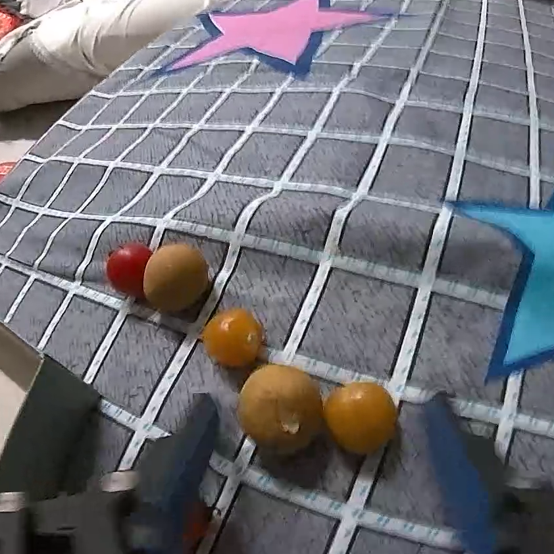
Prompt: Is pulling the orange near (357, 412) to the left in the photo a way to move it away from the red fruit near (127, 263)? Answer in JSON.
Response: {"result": "no"}

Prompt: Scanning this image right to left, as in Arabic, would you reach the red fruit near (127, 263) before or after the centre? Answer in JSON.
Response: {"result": "after"}

